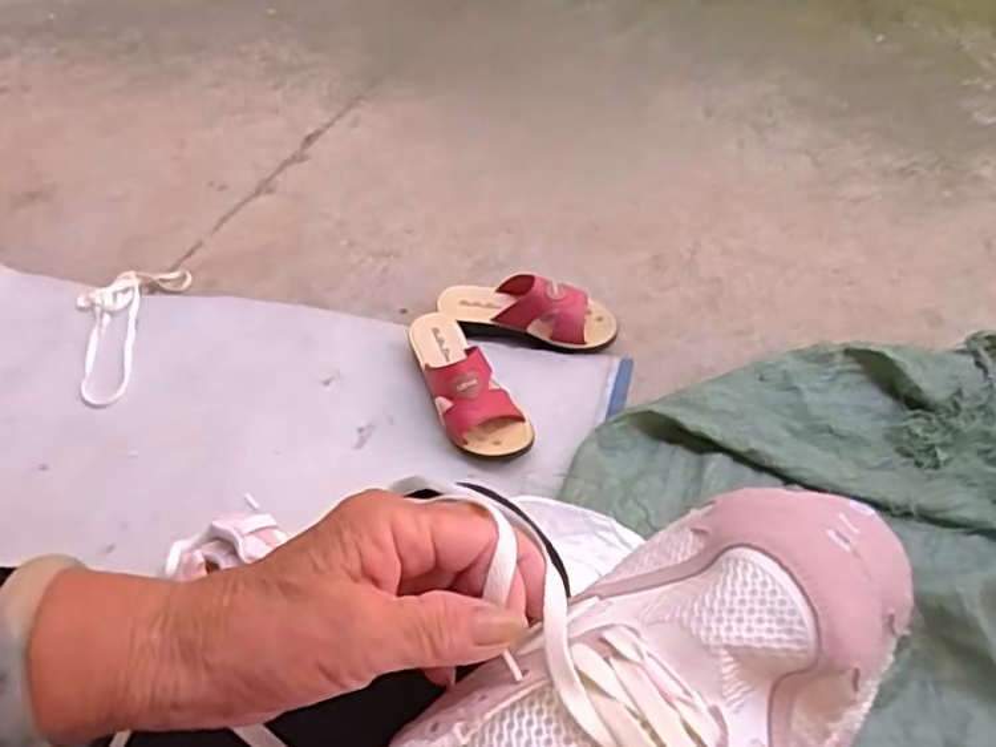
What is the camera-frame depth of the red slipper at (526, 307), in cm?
101.3
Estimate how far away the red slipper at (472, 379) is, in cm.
94.4
